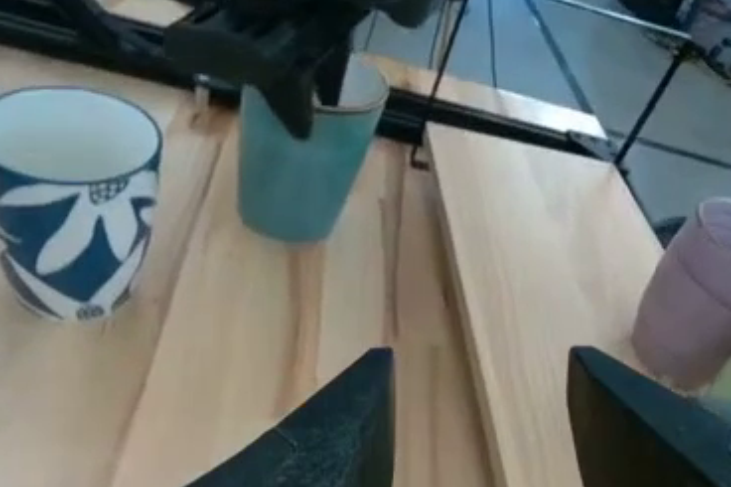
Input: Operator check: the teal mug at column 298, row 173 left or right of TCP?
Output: Left
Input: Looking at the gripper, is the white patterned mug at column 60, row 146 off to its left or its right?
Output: Left
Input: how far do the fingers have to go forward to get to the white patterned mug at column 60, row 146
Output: 0.248 m
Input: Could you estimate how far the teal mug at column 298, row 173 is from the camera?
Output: 0.421 m
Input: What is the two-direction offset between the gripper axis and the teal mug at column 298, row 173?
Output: Left by 0.096 m, then down by 0.040 m
